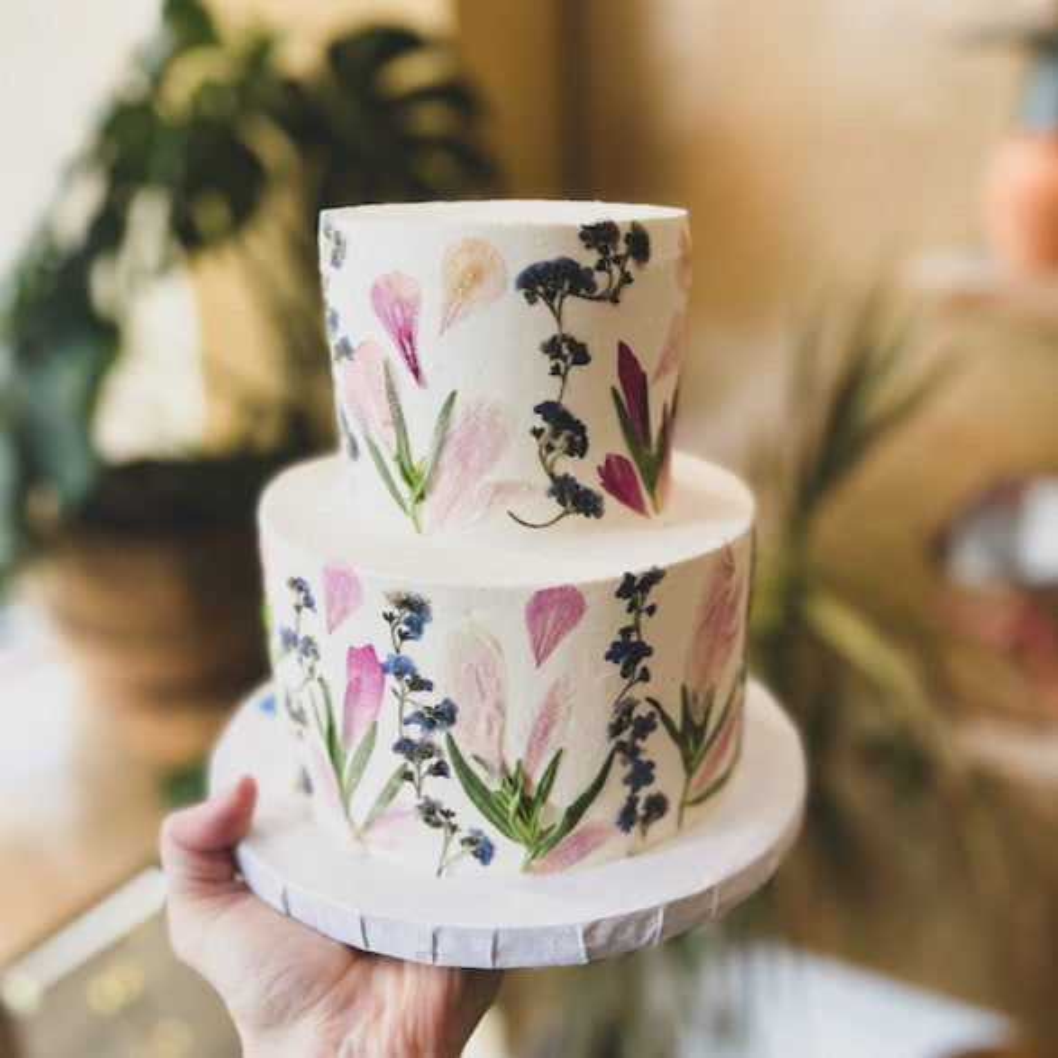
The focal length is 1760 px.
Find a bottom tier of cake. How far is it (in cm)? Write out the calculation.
Position in the image: (510, 674)
Edges: (273, 664), (741, 682)
Size in the image = √((741 - 273)² + (682 - 664)²) = 468 px
Physical size ≈ 18.7 cm
Depth = focal length · physical size / size in the image = 1760 · 18.7 / 468 = 70.3 cm
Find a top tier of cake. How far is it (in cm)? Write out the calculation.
Position in the image: (507, 359)
Edges: (330, 341), (676, 381)
Size in the image = √((676 - 330)² + (381 - 341)²) = 348 px
Physical size ≈ 13.7 cm
Depth = focal length · physical size / size in the image = 1760 · 13.7 / 348 = 69.3 cm
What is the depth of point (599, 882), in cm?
70.0
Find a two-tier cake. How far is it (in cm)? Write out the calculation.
Position in the image: (509, 543)
Edges: (503, 202), (514, 873)
Size in the image = √((514 - 503)² + (873 - 202)²) = 671 px
Physical size ≈ 26.6 cm
Depth = focal length · physical size / size in the image = 1760 · 26.6 / 671 = 69.8 cm
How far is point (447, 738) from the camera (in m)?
0.690
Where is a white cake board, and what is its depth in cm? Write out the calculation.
Position in the image: (512, 905)
Edges: (242, 867), (777, 862)
Size in the image = √((777 - 242)² + (867 - 862)²) = 535 px
Physical size ≈ 21.3 cm
Depth = focal length · physical size / size in the image = 1760 · 21.3 / 535 = 70.1 cm
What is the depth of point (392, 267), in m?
0.682
